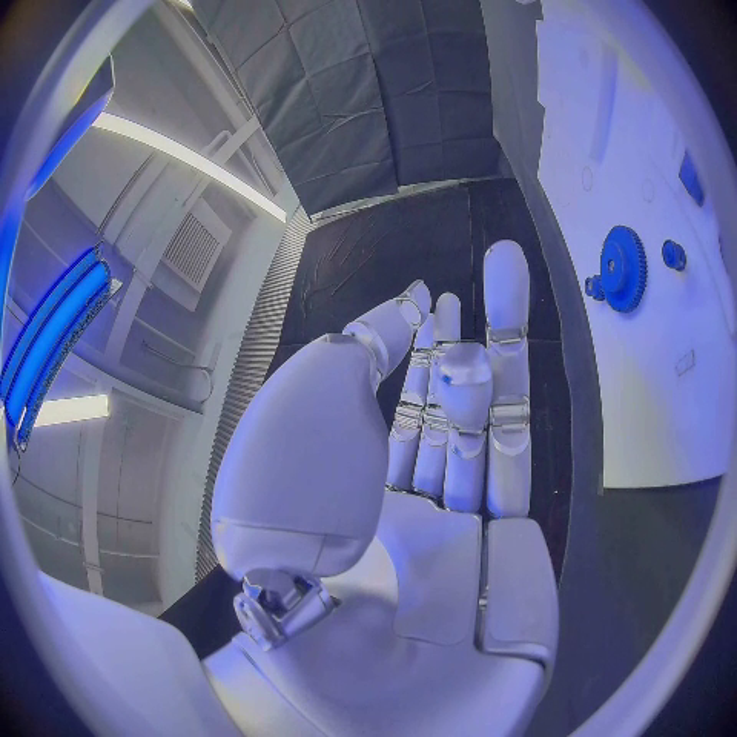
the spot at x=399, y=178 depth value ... 947 mm
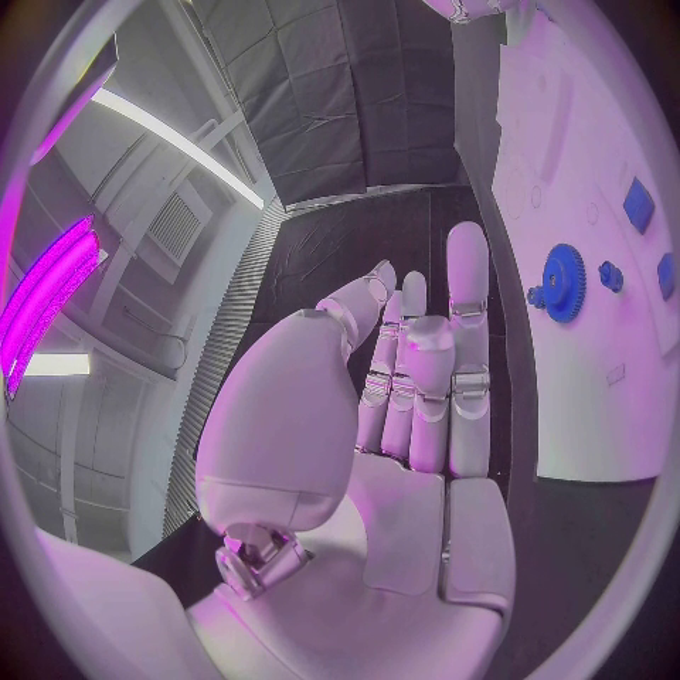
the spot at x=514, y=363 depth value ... 207 mm
